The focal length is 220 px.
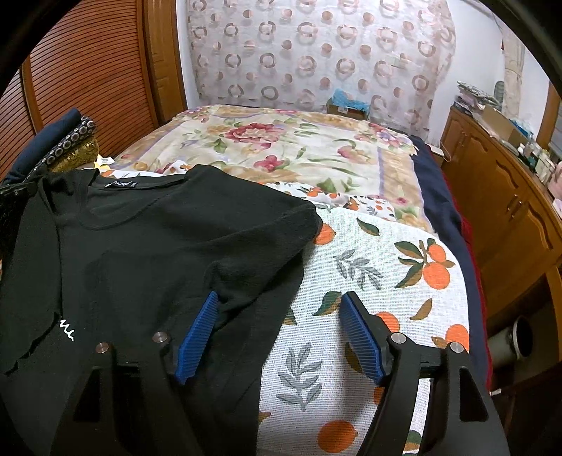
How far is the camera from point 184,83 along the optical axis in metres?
1.561

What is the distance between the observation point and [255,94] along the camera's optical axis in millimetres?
1698

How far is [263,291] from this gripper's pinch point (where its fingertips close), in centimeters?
1.2

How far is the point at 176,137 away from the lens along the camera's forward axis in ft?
2.765

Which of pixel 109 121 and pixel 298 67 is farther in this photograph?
pixel 298 67

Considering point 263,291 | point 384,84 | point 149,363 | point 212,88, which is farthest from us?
point 212,88

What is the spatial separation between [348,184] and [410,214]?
22.0cm

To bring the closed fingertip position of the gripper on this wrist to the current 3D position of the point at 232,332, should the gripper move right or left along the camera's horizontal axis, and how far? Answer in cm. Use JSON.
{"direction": "left", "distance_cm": 2.6}

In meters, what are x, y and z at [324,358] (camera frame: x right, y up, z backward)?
(0.025, -0.063, -0.106)

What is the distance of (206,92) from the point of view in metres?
1.753

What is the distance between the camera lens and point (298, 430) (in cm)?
8.4

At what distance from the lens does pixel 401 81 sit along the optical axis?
48.91 inches

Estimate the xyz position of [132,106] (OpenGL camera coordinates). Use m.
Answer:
(-0.736, 0.679, -0.774)

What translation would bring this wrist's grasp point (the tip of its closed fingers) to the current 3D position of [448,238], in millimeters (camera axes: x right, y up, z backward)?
(557, 47, -441)

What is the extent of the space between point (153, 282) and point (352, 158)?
31.35 inches

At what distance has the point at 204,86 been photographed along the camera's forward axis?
1.699 metres

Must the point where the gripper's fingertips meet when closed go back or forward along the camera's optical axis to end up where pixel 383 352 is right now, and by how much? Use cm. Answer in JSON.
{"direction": "back", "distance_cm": 6.5}

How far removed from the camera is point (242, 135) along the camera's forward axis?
839mm

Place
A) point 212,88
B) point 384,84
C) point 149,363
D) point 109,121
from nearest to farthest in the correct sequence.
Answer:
point 149,363, point 109,121, point 384,84, point 212,88

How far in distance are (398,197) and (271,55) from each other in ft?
5.478

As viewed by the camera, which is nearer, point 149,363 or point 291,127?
point 149,363

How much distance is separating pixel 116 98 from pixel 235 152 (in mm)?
699

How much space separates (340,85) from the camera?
146.6 centimetres

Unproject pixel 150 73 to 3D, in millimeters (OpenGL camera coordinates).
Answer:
(-692, 914, -780)

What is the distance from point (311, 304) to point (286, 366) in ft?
0.129

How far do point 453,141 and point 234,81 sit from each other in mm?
2032

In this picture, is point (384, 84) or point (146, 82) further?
point (384, 84)
